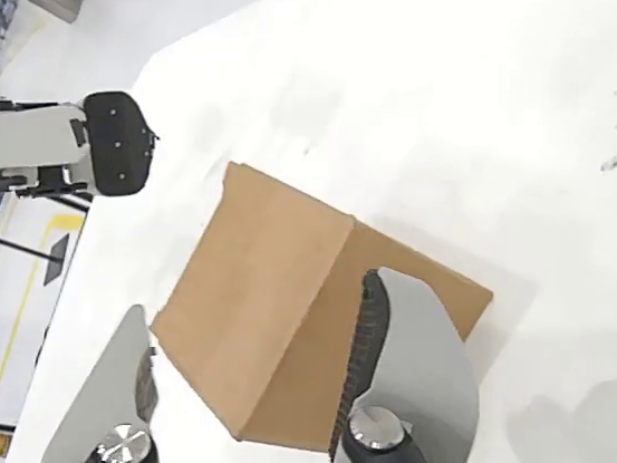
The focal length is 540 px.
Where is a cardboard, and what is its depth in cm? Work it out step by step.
Pixel: (254, 324)
Edges: (255, 441), (363, 224)
Apparent span = √((363 - 255)² + (441 - 224)²) = 242 px
True span ≈ 7.7 cm
Distance from the camera = focal length × true span / apparent span = 540 × 7.7 / 242 = 17.2 cm
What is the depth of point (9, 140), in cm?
20.7
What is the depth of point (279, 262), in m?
0.18
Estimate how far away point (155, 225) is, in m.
0.49
